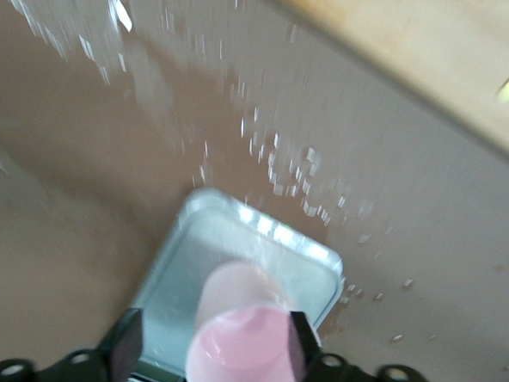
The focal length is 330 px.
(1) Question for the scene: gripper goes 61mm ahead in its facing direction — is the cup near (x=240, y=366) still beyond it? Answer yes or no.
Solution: no
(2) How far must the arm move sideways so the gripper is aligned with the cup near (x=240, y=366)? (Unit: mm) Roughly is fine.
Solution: 13mm right
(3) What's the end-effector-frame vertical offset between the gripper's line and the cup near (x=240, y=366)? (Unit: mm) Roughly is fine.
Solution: 43mm down
